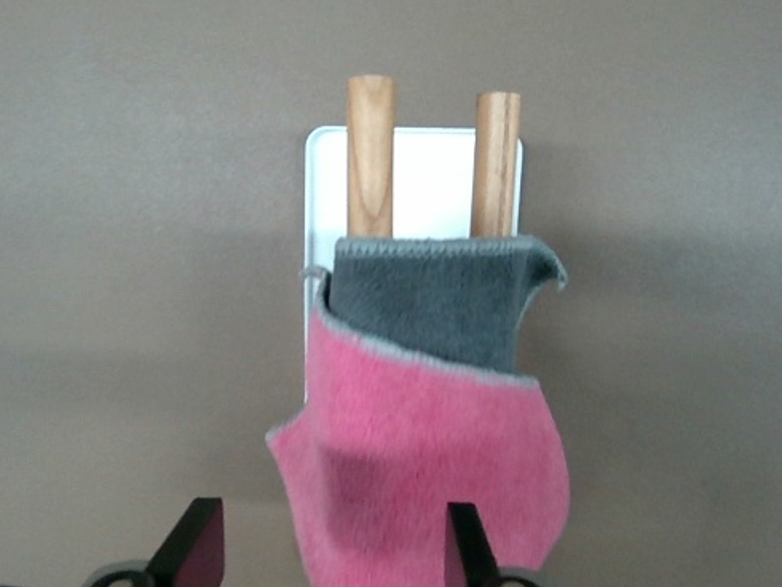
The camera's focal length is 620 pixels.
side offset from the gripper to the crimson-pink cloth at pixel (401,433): right 2 cm
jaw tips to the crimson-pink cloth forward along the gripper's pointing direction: 3 cm
